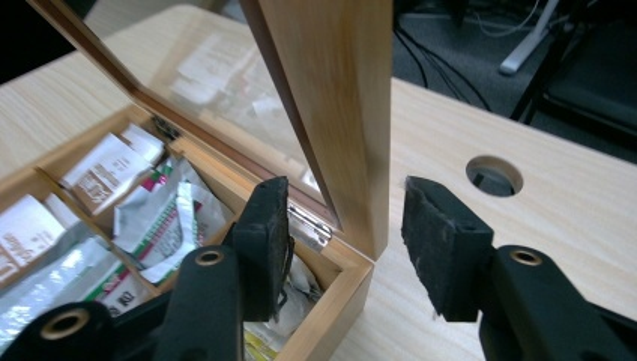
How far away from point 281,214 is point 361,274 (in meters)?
0.100

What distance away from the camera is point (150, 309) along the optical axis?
63 mm

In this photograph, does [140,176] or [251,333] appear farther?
[140,176]

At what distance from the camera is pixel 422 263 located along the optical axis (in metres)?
0.088

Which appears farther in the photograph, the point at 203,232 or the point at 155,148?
the point at 155,148

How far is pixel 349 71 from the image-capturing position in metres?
0.068

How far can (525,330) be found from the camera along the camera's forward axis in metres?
0.053

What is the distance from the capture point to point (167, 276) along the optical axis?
172 mm

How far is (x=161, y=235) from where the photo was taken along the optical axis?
183 millimetres

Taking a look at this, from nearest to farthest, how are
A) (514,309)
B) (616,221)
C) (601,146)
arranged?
(514,309) < (616,221) < (601,146)

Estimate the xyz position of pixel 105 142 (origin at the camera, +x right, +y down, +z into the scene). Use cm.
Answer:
(-16.1, -2.9, 24.6)

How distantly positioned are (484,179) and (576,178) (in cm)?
8.1

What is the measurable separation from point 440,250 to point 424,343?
0.169 meters

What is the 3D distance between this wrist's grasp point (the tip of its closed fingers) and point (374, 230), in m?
0.038

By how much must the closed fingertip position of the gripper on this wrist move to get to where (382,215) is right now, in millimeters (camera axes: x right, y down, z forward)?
(20, 9, 32)

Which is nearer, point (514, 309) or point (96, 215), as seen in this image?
point (514, 309)

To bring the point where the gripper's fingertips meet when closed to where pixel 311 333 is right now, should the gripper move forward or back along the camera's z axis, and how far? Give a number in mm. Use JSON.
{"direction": "forward", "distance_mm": 38}

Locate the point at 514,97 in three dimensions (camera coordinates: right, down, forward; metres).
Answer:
(0.815, -0.345, 1.345)

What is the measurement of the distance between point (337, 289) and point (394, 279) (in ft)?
0.308

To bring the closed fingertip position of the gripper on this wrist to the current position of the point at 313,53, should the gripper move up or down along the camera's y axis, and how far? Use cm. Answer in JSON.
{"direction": "up", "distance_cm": 3.4}

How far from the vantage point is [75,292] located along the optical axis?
158 mm

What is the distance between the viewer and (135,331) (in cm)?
6.1

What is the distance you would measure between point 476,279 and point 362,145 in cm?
4.1

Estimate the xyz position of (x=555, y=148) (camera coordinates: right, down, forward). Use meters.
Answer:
(0.235, -0.032, 0.321)

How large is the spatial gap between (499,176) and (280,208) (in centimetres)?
29.2

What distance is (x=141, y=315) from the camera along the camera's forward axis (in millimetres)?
62

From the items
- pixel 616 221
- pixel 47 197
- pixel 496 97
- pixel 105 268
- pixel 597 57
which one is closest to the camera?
pixel 105 268
